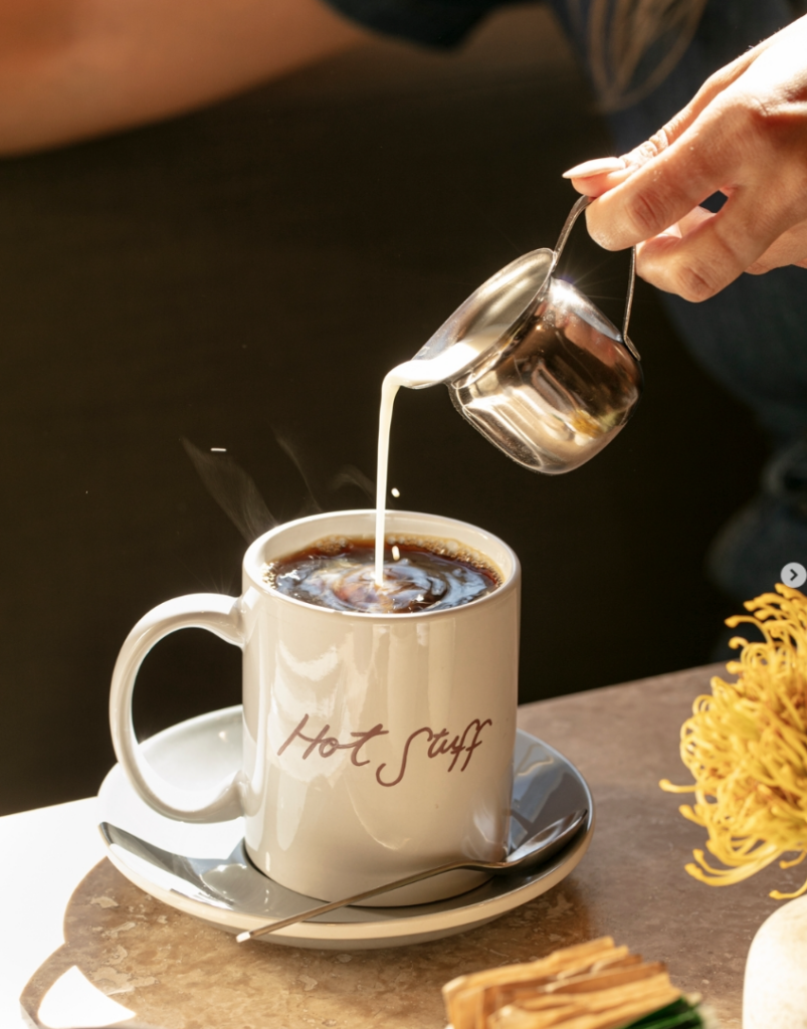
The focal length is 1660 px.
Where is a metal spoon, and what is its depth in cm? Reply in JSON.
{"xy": [508, 866], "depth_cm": 49.1}
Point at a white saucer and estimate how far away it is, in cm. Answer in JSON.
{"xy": [271, 899], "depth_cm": 48.4}
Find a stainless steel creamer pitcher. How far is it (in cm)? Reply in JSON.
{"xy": [541, 363], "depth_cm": 47.6}
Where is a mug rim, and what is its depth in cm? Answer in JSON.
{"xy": [258, 563], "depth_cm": 50.2}
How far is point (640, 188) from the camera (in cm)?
45.6
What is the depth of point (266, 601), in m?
0.47
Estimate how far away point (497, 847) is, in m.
0.50
